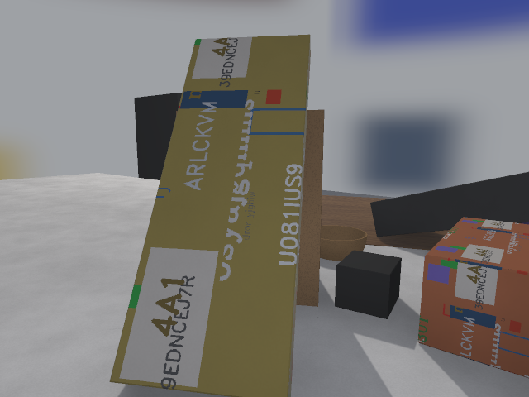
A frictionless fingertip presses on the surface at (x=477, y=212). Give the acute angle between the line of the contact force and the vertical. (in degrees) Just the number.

90

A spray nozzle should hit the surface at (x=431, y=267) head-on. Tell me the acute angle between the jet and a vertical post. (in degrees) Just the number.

90

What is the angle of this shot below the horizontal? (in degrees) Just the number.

10

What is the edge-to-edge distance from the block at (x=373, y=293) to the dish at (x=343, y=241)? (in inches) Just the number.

2

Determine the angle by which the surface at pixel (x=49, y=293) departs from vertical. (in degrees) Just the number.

90

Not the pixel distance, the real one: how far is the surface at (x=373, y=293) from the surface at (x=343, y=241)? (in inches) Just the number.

4

